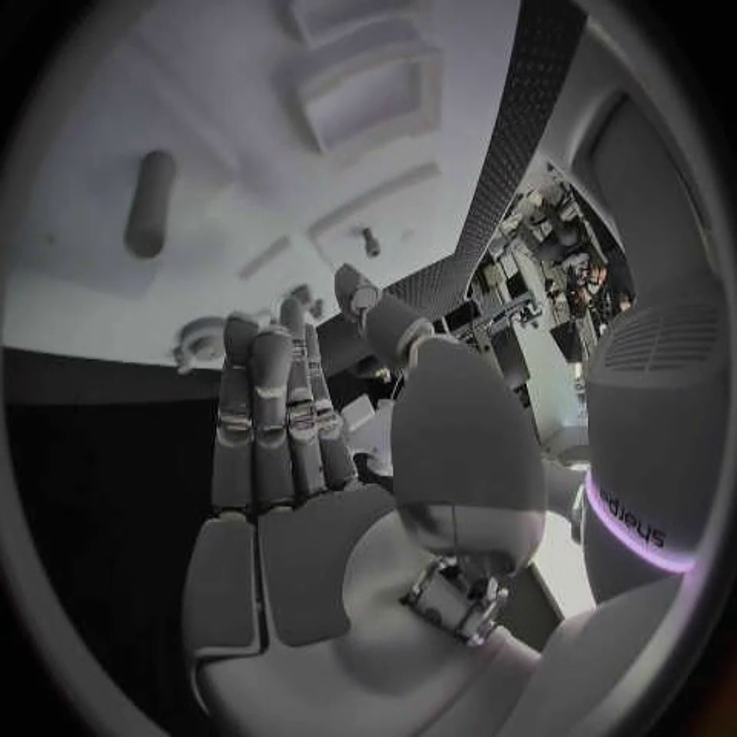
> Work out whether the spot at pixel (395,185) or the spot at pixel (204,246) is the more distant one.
The spot at pixel (395,185).
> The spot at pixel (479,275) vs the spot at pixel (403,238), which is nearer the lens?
The spot at pixel (403,238).
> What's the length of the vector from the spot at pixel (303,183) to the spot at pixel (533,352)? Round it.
409cm.
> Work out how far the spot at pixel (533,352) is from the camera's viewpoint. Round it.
285cm.
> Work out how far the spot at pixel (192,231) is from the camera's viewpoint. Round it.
9cm.
